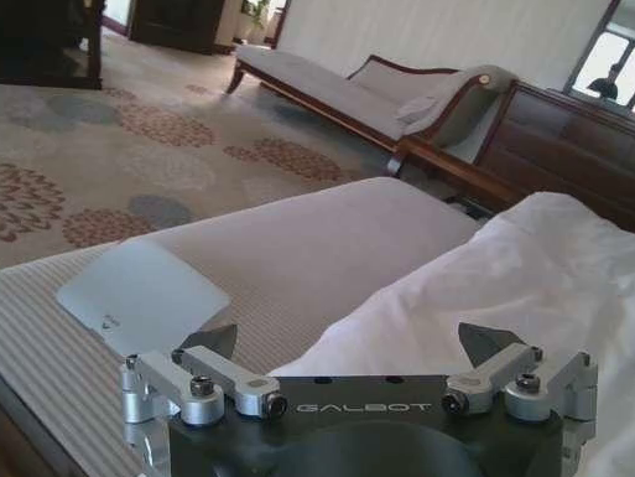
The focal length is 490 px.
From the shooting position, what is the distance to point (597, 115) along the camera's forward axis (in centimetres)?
267.2

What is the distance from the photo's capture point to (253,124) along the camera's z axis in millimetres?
3206

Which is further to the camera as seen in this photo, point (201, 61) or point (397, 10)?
point (201, 61)

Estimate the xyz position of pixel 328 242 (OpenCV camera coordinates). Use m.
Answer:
(0.025, 0.008, 1.092)

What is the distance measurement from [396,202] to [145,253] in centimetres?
93.1

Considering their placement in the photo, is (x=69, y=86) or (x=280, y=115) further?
(x=280, y=115)

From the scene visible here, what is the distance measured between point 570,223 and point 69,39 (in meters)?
2.880

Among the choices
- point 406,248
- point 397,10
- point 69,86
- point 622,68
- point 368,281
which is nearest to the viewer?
point 368,281

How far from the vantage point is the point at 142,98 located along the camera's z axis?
2859mm

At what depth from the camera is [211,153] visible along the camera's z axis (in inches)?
98.84

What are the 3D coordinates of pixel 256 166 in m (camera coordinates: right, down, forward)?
(-0.318, -0.377, 2.565)

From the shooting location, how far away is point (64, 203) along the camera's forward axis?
1.657m

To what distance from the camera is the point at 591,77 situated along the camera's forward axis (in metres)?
3.020

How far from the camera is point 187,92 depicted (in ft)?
10.806

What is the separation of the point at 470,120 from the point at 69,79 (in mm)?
2370

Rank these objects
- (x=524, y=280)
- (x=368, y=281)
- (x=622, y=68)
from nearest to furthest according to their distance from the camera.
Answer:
(x=524, y=280), (x=368, y=281), (x=622, y=68)

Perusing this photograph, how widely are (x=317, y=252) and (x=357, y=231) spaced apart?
203mm

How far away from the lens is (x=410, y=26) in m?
3.571

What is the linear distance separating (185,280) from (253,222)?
15.66 inches

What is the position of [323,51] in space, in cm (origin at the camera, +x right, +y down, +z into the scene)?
(5.2, -153.9, 397.3)

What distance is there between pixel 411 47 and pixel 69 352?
3.536 m

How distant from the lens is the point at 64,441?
492mm

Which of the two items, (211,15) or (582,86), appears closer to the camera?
(582,86)
